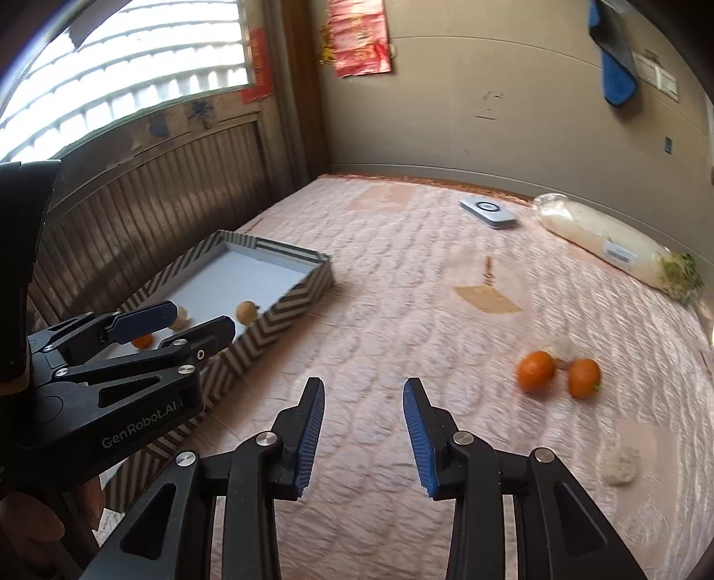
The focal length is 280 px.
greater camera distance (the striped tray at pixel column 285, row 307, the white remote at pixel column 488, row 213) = The white remote.
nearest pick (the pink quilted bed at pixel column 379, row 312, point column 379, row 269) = The pink quilted bed at pixel column 379, row 312.
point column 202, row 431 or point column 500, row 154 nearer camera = Point column 202, row 431.
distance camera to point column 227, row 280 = 328 millimeters.
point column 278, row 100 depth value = 545 millimeters.
